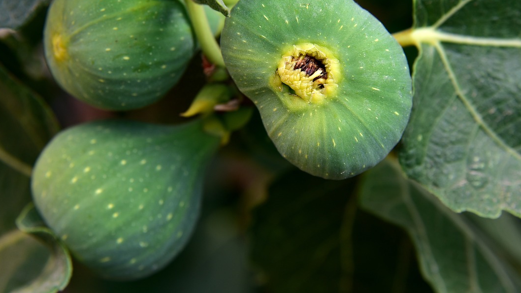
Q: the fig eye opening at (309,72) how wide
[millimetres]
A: I'd estimate 13 mm.
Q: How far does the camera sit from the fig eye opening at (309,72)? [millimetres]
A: Estimated at 166 mm.
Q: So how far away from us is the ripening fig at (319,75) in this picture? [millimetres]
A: 166 mm from the camera.
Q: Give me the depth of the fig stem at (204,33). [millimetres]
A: Roughly 194 mm from the viewpoint.
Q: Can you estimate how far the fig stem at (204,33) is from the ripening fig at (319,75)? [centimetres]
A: Just about 4.0 cm.
